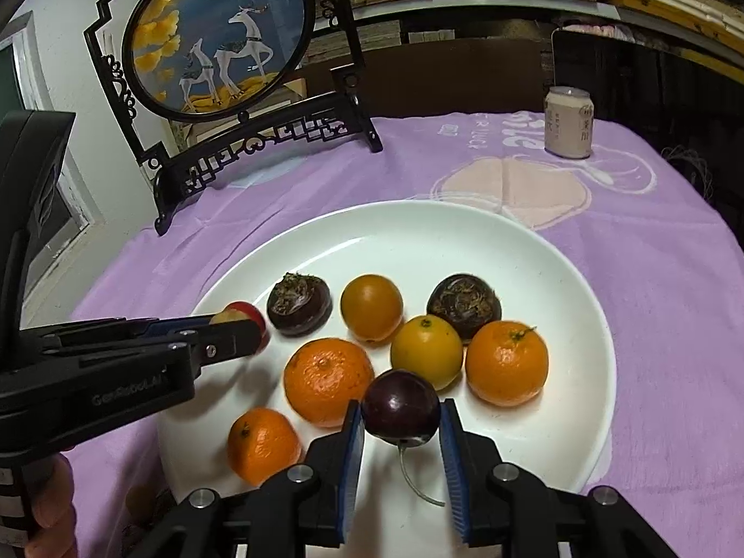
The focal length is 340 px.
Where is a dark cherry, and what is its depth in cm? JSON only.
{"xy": [401, 414], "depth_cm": 10.7}
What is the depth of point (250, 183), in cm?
45.9
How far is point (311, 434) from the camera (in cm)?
16.4
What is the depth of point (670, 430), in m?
0.129
